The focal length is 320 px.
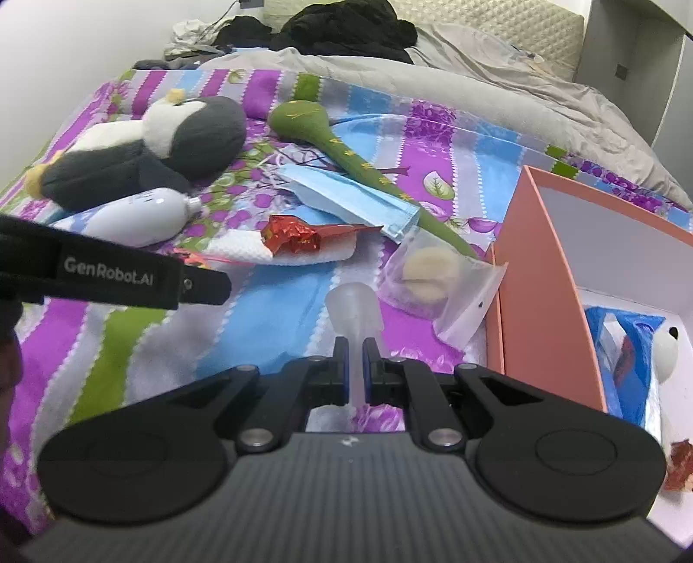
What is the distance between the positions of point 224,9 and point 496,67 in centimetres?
171.1

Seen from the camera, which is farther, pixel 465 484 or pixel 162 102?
pixel 162 102

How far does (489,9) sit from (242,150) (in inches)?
65.47

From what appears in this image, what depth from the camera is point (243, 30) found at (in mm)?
1310

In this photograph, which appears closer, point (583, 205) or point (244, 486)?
point (244, 486)

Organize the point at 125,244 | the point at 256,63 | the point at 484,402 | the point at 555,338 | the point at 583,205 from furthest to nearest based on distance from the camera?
the point at 256,63 → the point at 125,244 → the point at 583,205 → the point at 555,338 → the point at 484,402

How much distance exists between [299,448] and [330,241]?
226 millimetres

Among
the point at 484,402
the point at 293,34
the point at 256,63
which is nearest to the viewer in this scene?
the point at 484,402

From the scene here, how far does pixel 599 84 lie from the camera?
1261mm

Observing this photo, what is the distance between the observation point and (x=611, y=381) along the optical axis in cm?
14.7

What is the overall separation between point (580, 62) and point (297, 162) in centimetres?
191.2

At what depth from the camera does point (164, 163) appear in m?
0.328

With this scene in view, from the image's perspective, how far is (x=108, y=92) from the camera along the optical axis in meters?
0.577

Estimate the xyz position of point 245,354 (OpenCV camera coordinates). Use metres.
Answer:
(-0.078, 0.063, 0.218)

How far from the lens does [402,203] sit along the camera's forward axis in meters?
0.316

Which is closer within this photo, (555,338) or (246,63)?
(555,338)

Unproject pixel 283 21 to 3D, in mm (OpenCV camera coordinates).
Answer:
(-387, -1385, 1391)

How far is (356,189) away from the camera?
1.104ft

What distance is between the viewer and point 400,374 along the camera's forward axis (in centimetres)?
9.4

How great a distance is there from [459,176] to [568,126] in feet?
1.082

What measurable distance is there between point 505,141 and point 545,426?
20.16 inches

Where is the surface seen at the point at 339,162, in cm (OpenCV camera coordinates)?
(-1.7, -13.8, 40.7)

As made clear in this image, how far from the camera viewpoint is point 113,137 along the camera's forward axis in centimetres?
29.5
